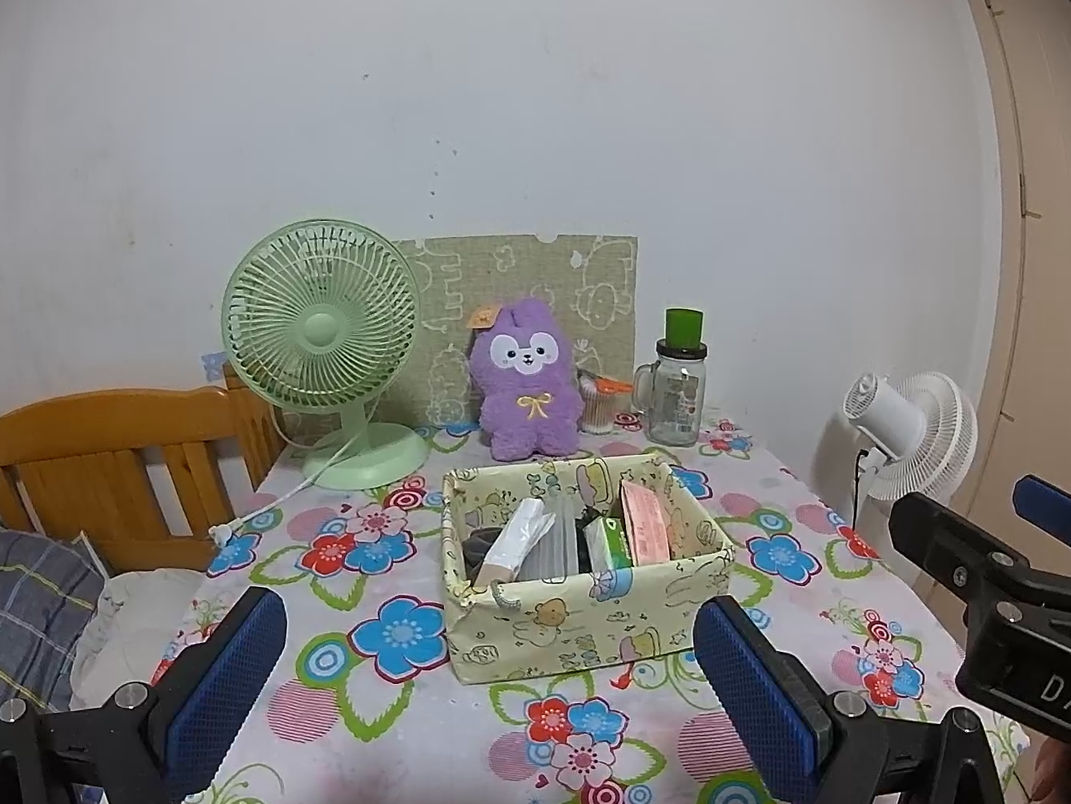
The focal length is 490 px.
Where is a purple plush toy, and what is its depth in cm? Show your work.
Location: (527, 380)
Opposite edges: (473, 389), (577, 370)
Apparent size = √((577 − 473)² + (389 − 370)²) = 106 px
True size ≈ 14.5 cm
Distance = focal length × true size ÷ apparent size = 490 × 14.5 ÷ 106 = 67.0 cm
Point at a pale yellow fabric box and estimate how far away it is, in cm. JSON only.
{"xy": [586, 637], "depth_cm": 30.9}
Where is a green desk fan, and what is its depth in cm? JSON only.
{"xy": [330, 348], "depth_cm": 48.1}
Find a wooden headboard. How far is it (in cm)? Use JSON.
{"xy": [106, 460], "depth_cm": 70.6}
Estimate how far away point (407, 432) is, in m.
0.69
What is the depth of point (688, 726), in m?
0.28
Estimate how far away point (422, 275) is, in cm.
67.7
